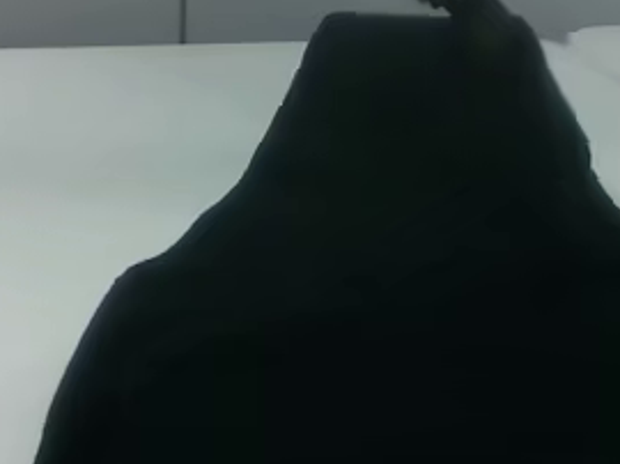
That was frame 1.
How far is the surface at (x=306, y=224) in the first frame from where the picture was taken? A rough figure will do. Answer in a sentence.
The camera sees the surface at (x=306, y=224) in the first frame at a depth of 55 cm.
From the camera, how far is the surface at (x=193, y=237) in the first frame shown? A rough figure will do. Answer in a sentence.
The picture puts the surface at (x=193, y=237) in the first frame shown at a depth of 55 cm.
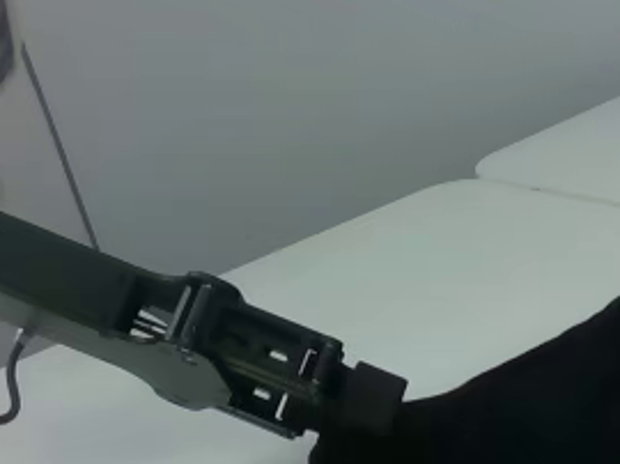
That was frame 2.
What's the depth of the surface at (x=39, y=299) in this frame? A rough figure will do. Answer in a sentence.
Measured from the camera, the surface at (x=39, y=299) is 41 cm away.
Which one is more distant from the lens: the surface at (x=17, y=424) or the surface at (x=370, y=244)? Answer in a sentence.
Checking the surface at (x=17, y=424) against the surface at (x=370, y=244), the farther from the camera turns out to be the surface at (x=370, y=244).
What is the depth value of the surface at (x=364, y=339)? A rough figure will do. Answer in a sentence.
The z-distance from the camera to the surface at (x=364, y=339) is 63 cm.
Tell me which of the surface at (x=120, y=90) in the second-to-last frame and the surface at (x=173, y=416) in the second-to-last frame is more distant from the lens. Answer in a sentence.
Seen from the camera, of the surface at (x=120, y=90) in the second-to-last frame and the surface at (x=173, y=416) in the second-to-last frame the further one is the surface at (x=120, y=90) in the second-to-last frame.
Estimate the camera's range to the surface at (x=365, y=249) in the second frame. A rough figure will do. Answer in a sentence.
The surface at (x=365, y=249) in the second frame appears at a camera distance of 76 cm.
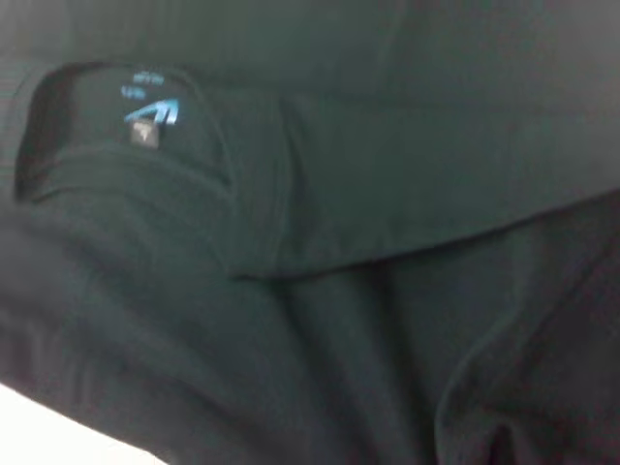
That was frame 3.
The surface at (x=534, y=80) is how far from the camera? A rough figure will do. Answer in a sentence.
From where the picture was taken, the surface at (x=534, y=80) is about 24 cm away.
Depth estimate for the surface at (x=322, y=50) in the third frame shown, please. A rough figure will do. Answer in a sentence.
The z-distance from the camera to the surface at (x=322, y=50) in the third frame shown is 29 cm.
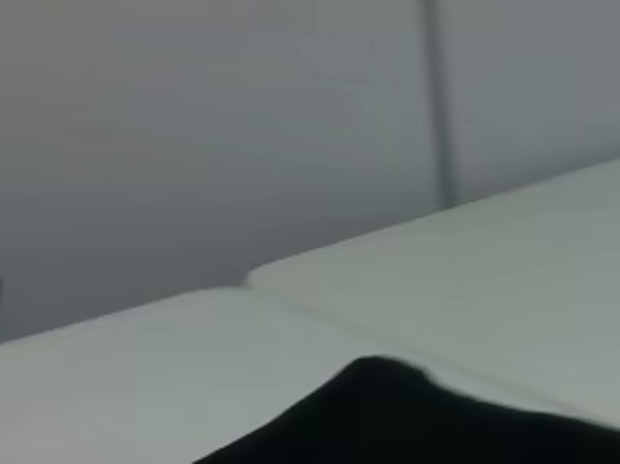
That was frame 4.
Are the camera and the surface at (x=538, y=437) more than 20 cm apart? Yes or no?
Yes.
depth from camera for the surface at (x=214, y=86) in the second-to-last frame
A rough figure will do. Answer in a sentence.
The camera is separated from the surface at (x=214, y=86) in the second-to-last frame by 32 cm.
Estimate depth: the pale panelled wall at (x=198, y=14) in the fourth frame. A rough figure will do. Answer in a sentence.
Relative to the camera, the pale panelled wall at (x=198, y=14) in the fourth frame sits at a depth of 85 cm.
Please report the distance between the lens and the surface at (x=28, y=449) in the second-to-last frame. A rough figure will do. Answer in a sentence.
The surface at (x=28, y=449) in the second-to-last frame lies at roughly 29 cm from the camera.
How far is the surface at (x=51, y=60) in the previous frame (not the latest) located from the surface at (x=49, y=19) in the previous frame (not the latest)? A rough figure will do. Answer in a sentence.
The surface at (x=51, y=60) in the previous frame (not the latest) and the surface at (x=49, y=19) in the previous frame (not the latest) sit about 4 cm from each other.
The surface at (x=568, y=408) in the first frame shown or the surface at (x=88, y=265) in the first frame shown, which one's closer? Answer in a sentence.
Of the surface at (x=88, y=265) in the first frame shown and the surface at (x=568, y=408) in the first frame shown, the camera is closer to the surface at (x=568, y=408) in the first frame shown.
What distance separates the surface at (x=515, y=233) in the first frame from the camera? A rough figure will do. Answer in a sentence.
The distance between the lens and the surface at (x=515, y=233) in the first frame is 55 cm.
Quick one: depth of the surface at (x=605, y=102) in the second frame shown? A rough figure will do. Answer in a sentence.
The distance between the lens and the surface at (x=605, y=102) in the second frame shown is 90 cm.
